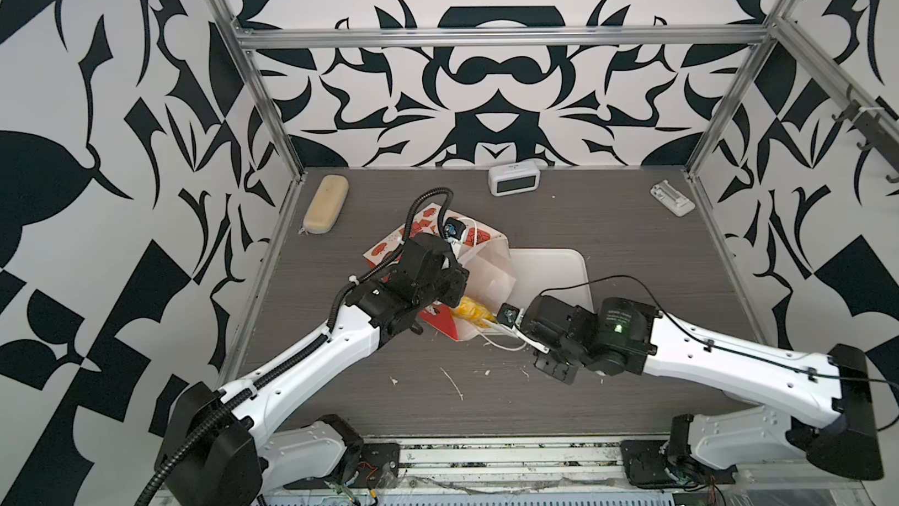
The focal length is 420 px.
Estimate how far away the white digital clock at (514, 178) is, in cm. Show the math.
Edge pixels: (487, 182), (542, 174)
Real span: about 15.3 cm
Span in pixels = sqrt((542 - 487)^2 + (182 - 174)^2) = 56 px
Distance = focal length * real span / span in pixels = 420 * 15.3 / 56 = 114.8 cm
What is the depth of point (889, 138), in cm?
65.5
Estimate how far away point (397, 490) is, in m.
0.725
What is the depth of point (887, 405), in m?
0.669
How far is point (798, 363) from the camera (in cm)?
43.5
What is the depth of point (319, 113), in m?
1.121
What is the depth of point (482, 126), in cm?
117.2
